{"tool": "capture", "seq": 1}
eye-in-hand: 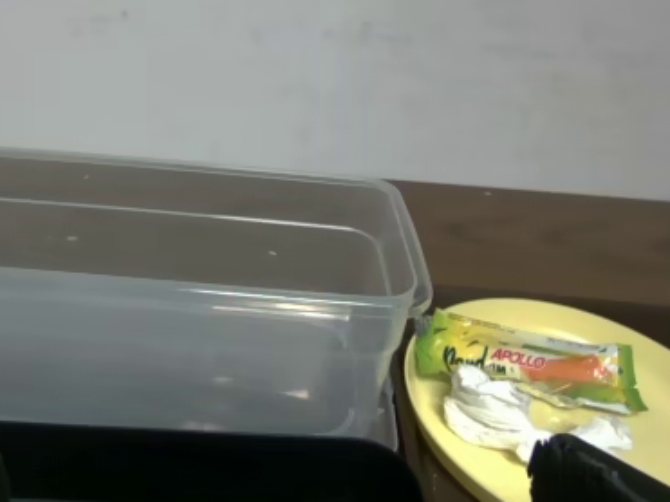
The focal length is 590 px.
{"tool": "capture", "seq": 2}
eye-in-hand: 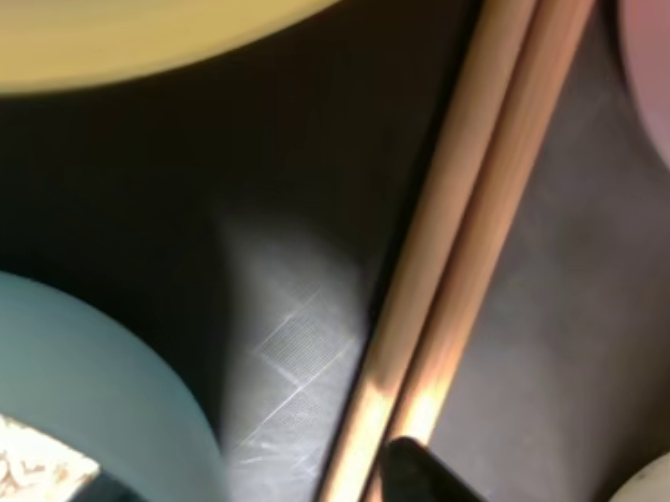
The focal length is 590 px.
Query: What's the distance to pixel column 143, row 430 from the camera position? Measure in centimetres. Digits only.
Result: 7.9
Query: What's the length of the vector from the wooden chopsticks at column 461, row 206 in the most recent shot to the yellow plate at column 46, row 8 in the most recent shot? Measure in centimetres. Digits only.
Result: 7.1
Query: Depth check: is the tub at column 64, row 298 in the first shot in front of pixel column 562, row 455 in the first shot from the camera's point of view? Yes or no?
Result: no
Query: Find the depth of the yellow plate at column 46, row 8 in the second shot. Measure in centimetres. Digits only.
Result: 7.8
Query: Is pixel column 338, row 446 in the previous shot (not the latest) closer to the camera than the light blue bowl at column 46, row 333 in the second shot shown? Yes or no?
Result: no
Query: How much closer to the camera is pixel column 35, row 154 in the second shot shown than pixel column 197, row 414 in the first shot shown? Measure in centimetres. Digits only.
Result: 20.2
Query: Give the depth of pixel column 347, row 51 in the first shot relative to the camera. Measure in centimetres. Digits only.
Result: 54.9
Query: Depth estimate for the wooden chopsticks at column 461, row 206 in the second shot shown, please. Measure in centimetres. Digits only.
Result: 10.2
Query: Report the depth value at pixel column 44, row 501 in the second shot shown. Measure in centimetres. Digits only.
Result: 10.4
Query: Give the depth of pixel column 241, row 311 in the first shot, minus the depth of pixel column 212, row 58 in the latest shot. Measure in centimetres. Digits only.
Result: 15.9
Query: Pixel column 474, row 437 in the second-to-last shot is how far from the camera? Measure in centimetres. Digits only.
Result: 31.3
